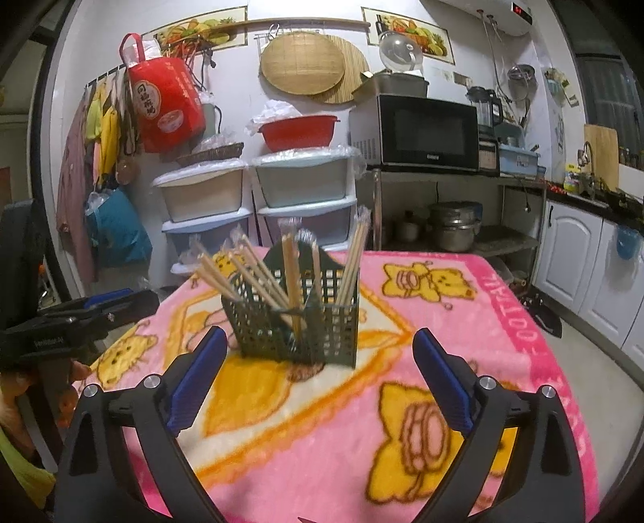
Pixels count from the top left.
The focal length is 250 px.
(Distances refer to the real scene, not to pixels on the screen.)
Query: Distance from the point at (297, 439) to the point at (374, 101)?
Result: 930mm
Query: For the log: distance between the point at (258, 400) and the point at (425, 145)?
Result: 869mm
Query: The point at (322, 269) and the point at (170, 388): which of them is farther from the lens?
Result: the point at (322, 269)
